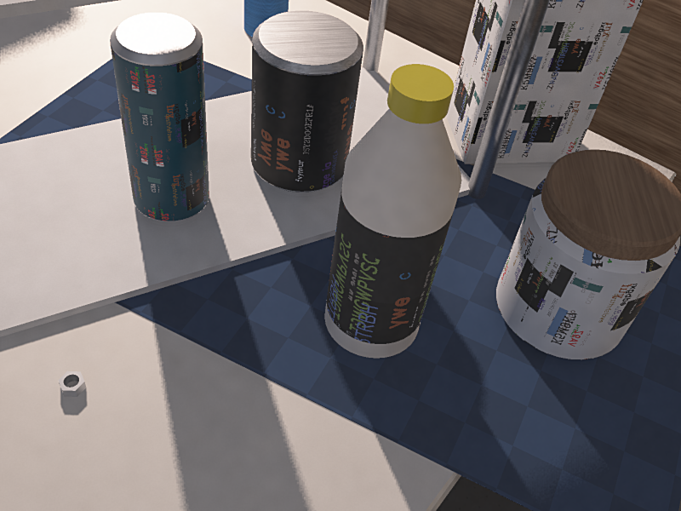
I'd like the distance from the camera to the can at x=163, y=113. Answer in mm.
441
Which is closer to the camera if you compare the spot at pixel x=669, y=267 and the bottle at x=393, y=217?
bottle at x=393, y=217
How far is the spot at pixel x=117, y=226 from me, looking through this camera, in mm?
506
distance from camera to the nut at x=69, y=378, in mm?
427
What's the camera depth reading for the spot at pixel x=145, y=102, in mm?
435
